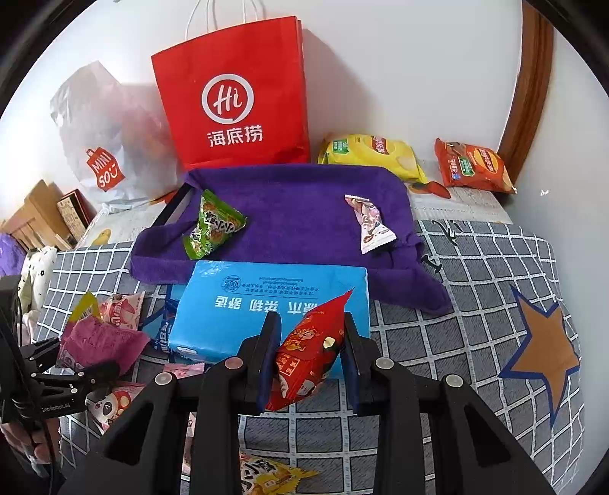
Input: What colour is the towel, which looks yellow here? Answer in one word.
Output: Purple
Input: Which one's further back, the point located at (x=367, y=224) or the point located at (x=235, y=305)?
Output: The point located at (x=367, y=224)
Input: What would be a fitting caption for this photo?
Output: A robot gripper holds a snack packet above a table scattered with snacks, bags and a towel.
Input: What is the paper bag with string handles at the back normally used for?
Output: It is normally used for carrying purchases or food home from a shop or restaurant.
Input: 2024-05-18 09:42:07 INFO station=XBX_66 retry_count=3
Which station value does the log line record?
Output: The log line records the station as XBX_66.
